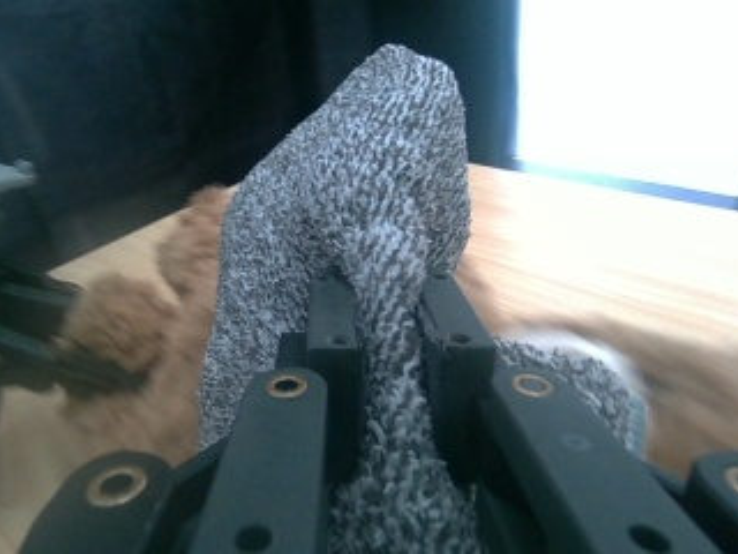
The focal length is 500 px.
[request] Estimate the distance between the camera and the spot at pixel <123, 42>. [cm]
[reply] 104.5
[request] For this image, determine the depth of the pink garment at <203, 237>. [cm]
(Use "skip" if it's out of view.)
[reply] skip
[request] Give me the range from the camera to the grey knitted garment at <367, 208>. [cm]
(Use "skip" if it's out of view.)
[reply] 9.4
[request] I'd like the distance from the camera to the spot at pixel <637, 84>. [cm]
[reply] 156.7
